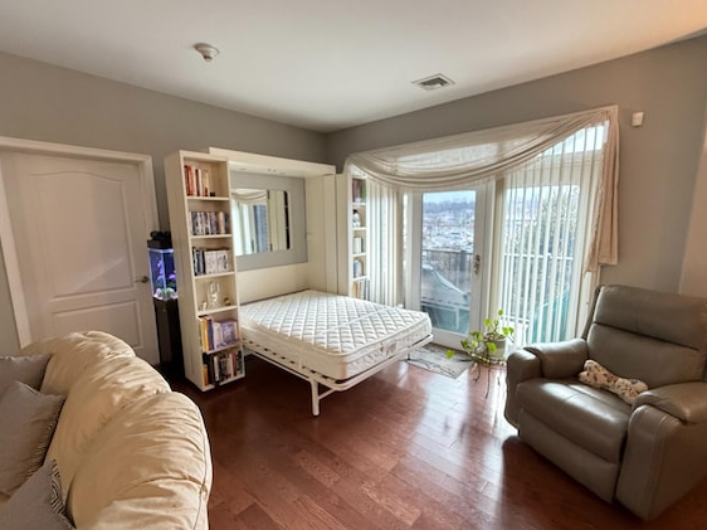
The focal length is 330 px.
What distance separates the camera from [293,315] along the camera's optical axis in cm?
305

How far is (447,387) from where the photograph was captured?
9.24 ft

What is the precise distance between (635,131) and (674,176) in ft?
1.34

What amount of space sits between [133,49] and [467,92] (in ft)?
8.57

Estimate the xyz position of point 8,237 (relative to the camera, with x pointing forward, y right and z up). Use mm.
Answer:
(2339, -2427, 190)

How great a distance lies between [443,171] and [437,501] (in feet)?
8.79

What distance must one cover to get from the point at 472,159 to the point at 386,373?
218cm

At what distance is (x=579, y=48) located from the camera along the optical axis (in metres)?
2.21

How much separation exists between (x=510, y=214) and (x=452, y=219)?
618 millimetres

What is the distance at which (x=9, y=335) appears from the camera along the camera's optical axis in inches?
94.2

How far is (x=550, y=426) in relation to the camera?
1.82 metres

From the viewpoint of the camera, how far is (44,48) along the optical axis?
2206 mm

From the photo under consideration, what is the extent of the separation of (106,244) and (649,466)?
152 inches

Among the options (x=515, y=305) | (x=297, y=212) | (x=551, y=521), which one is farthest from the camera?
(x=297, y=212)

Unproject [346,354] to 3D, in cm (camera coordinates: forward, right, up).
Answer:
(221, -4, -61)

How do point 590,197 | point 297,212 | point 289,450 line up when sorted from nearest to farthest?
point 289,450, point 590,197, point 297,212

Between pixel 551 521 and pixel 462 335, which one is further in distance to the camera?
pixel 462 335

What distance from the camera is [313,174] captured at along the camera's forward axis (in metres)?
3.83

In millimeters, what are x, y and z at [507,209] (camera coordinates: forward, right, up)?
(2978, 1422, 503)

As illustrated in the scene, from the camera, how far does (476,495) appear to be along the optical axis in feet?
5.60

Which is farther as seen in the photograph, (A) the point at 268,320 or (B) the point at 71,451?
(A) the point at 268,320

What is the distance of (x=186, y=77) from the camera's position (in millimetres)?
2648

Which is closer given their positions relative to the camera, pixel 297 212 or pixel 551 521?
pixel 551 521
